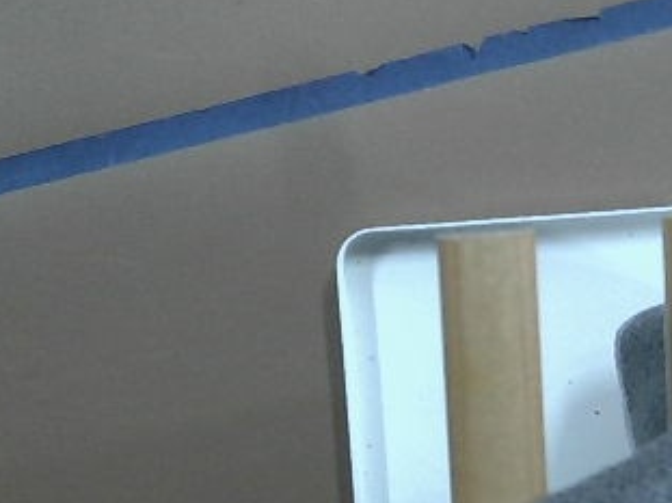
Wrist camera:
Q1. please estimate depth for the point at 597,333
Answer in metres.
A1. 0.281m

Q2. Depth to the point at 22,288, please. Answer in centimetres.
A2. 30.0cm

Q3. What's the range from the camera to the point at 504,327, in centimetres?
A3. 15.7cm

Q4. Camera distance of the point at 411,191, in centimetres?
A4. 28.7cm

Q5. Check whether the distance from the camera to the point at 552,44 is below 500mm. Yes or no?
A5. Yes

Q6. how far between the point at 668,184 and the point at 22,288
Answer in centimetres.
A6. 18.8cm

